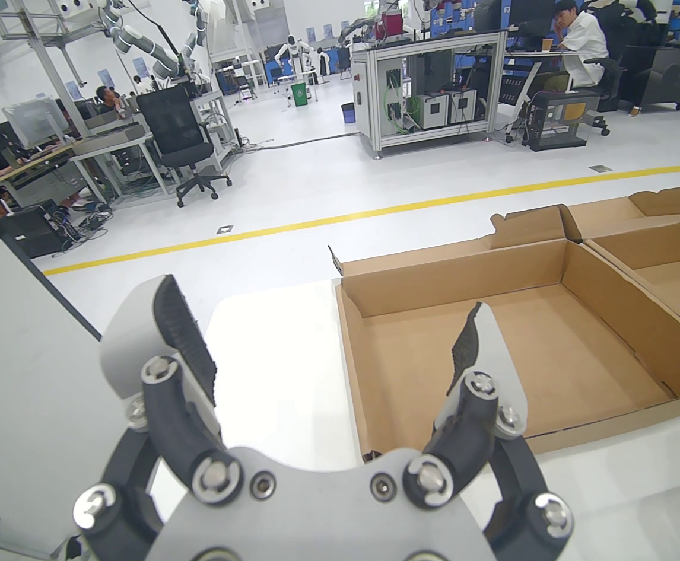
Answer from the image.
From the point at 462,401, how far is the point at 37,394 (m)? 0.613 m
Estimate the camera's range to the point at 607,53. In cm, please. 251.8 cm
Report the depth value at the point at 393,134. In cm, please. 299.7 cm
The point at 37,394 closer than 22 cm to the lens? no
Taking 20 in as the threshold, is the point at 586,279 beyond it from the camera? no
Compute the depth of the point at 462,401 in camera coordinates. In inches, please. 3.1 in
